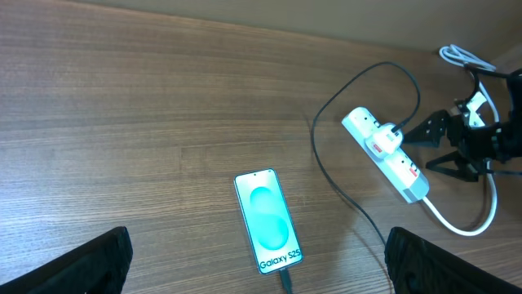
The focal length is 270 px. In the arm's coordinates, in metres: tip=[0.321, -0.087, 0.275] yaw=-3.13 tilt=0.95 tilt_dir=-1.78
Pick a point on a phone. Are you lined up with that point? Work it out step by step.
Phone: at (274, 242)
Going straight down, the gripper lands at: (194, 268)
Gap right in the picture ≈ 0.109 m
Gap up in the picture ≈ 0.037 m
Picture right, in the arm's axes = (cos(yaw), sin(yaw)) = (cos(-3.13), sin(-3.13)) = (-1.000, -0.012)
Picture up, in the arm's axes = (-sin(yaw), cos(yaw)) = (0.012, -1.000)
Move = gap right × picture right + gap up × picture up = 0.109 × (-1.000, -0.012) + 0.037 × (0.012, -1.000) = (-0.109, -0.038) m
New position = tip + move = (0.321, -0.087) + (-0.109, -0.038) = (0.212, -0.125) m
Distance to move = √((-0.109)² + (-0.038)²) = 0.115 m
Lined up (within 0.02 m)? 0.115 ≥ 0.02, so no
